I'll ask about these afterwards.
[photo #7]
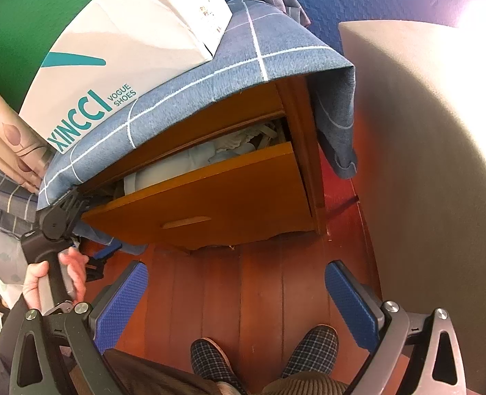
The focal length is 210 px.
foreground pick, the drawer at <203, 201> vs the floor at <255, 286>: The drawer
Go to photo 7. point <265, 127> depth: 30.8 cm
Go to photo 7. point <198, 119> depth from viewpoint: 19.5 cm
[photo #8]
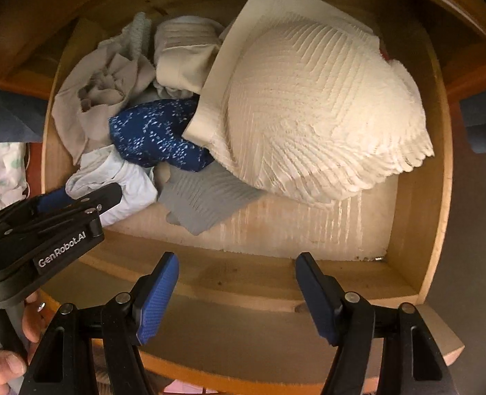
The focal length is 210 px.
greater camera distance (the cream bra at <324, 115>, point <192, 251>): Point <192, 251>
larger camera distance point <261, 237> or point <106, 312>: Point <261, 237>
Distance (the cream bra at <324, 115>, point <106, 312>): 13.6 cm
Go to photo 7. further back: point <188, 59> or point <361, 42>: Point <361, 42>
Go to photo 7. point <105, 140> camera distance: 15.3 cm
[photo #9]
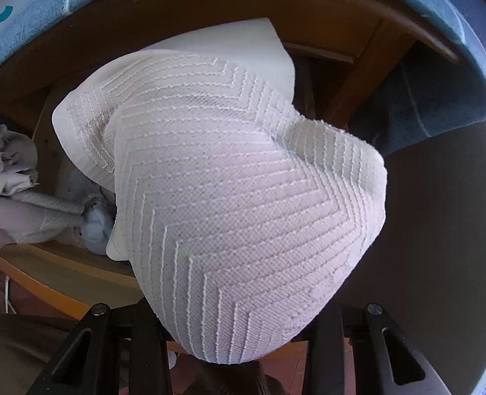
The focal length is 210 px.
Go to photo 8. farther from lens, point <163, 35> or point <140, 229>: Point <140, 229>
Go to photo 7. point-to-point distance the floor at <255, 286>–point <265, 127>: 39.9 cm
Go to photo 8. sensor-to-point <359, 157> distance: 10.7 cm
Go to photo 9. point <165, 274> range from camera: 5.0 cm
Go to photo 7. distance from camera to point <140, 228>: 33.1 cm
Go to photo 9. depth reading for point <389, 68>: 7.7 cm
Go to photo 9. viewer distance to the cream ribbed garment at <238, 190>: 5.1 cm
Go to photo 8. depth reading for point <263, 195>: 18.8 cm
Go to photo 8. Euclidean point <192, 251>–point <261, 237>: 6.6 cm
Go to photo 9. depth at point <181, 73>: 5.6 cm
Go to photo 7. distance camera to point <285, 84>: 16.4 cm
